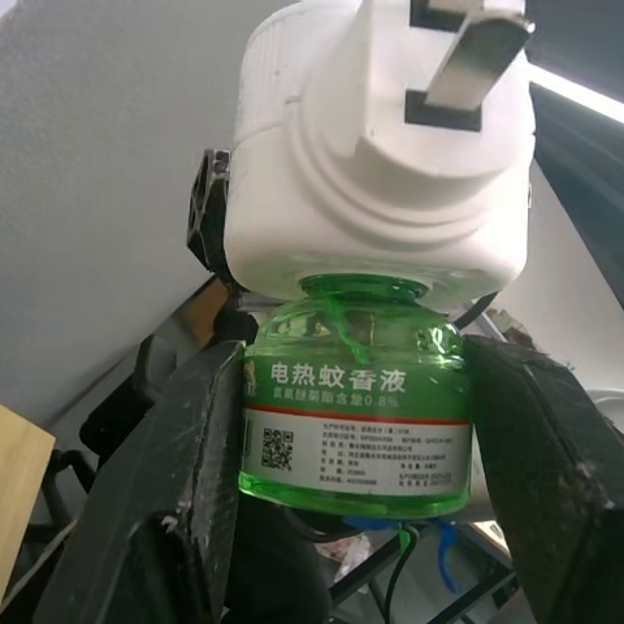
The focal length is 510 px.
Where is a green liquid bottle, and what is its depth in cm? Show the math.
Location: (355, 391)
Endpoints: (353, 516), (362, 278)
Apparent size = √((362 - 353)² + (516 - 278)²) = 238 px
True size ≈ 4.1 cm
Depth = focal length × true size / apparent size = 510 × 4.1 / 238 = 8.8 cm
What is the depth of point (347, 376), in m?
0.08
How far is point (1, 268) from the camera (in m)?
0.69
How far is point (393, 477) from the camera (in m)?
0.08
